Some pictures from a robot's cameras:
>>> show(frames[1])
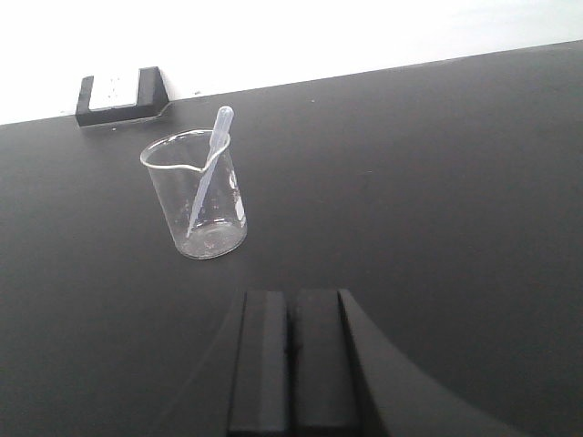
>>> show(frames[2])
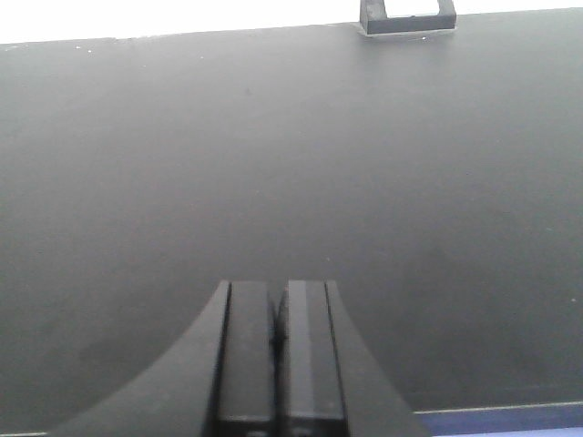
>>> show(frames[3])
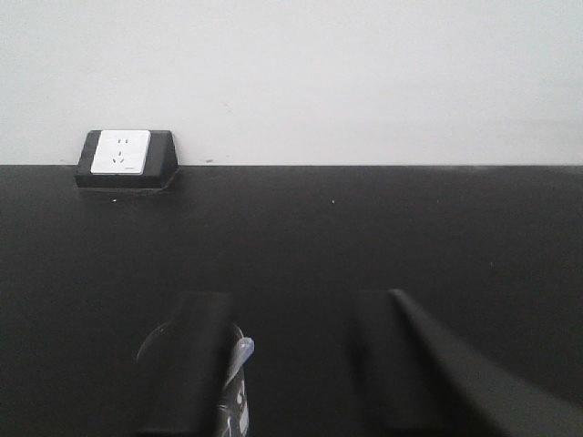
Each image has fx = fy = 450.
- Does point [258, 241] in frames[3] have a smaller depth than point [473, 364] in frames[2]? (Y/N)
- N
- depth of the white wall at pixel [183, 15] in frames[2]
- 85.2 centimetres
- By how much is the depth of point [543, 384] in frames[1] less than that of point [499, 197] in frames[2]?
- 13.4 centimetres
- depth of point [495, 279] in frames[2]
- 30.3 centimetres
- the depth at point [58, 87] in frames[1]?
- 87.7 centimetres
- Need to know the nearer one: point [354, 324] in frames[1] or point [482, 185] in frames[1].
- point [354, 324] in frames[1]
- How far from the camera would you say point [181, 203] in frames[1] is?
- 38.1 centimetres
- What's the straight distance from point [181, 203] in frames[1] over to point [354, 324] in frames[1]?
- 30.4 centimetres
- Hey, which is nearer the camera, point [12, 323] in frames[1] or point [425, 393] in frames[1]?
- point [425, 393] in frames[1]
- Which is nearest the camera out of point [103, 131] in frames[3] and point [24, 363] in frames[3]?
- point [24, 363] in frames[3]
